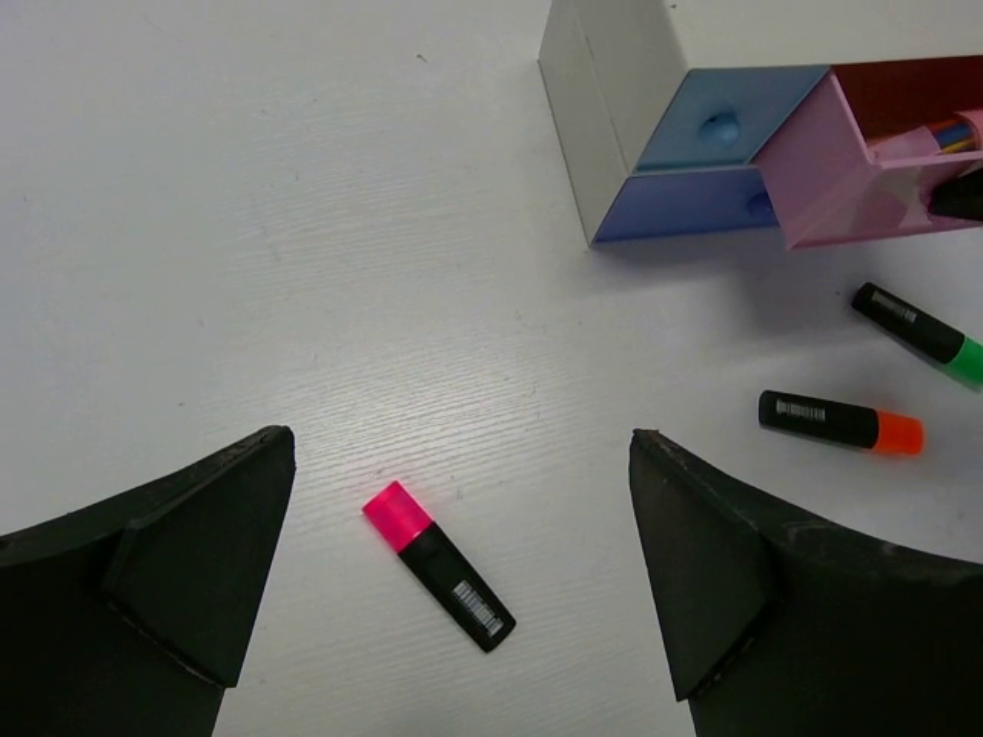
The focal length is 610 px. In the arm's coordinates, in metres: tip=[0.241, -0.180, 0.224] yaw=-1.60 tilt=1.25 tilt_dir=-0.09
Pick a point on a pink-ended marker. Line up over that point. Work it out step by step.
Pink-ended marker: pixel (401, 521)
Where the gripper would land: (415, 529)
Error right in the image ≈ -0.008 m
Error up in the image ≈ 0.004 m
Image right, in the arm's axes = (cos(yaw), sin(yaw)) = (cos(-1.60), sin(-1.60)) = (-0.029, -1.000)
Image up, in the arm's axes = (-sin(yaw), cos(yaw)) = (1.000, -0.029)
Move = error right · image right + error up · image up = -0.008 · (-0.029, -1.000) + 0.004 · (1.000, -0.029) = (0.004, 0.008) m
Target = tip + move = (0.241, -0.180) + (0.004, 0.008) = (0.245, -0.172) m
Length of the move = √(0.004² + 0.008²) = 0.009 m
Lined up already (within 0.02 m)? 0.009 < 0.02, so yes
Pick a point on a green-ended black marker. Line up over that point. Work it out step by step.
Green-ended black marker: pixel (910, 323)
Where the gripper would land: (415, 529)
Error right in the image ≈ 0.337 m
Error up in the image ≈ 0.143 m
Image right, in the arm's axes = (cos(yaw), sin(yaw)) = (cos(-1.60), sin(-1.60)) = (-0.029, -1.000)
Image up, in the arm's axes = (-sin(yaw), cos(yaw)) = (1.000, -0.029)
Move = error right · image right + error up · image up = 0.337 · (-0.029, -1.000) + 0.143 · (1.000, -0.029) = (0.133, -0.341) m
Target = tip + move = (0.241, -0.180) + (0.133, -0.341) = (0.374, -0.521) m
Length of the move = √(0.133² + (-0.341)²) = 0.366 m
Lined up already (within 0.02 m)? 0.366 ≥ 0.02, so no
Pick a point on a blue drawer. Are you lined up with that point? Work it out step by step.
Blue drawer: pixel (725, 114)
Where the gripper would land: (415, 529)
Error right in the image ≈ 0.144 m
Error up in the image ≈ 0.196 m
Image right, in the arm's axes = (cos(yaw), sin(yaw)) = (cos(-1.60), sin(-1.60)) = (-0.029, -1.000)
Image up, in the arm's axes = (-sin(yaw), cos(yaw)) = (1.000, -0.029)
Move = error right · image right + error up · image up = 0.144 · (-0.029, -1.000) + 0.196 · (1.000, -0.029) = (0.192, -0.150) m
Target = tip + move = (0.241, -0.180) + (0.192, -0.150) = (0.433, -0.330) m
Length of the move = √(0.192² + (-0.150)²) = 0.244 m
Lined up (within 0.02 m)? 0.244 ≥ 0.02, so no
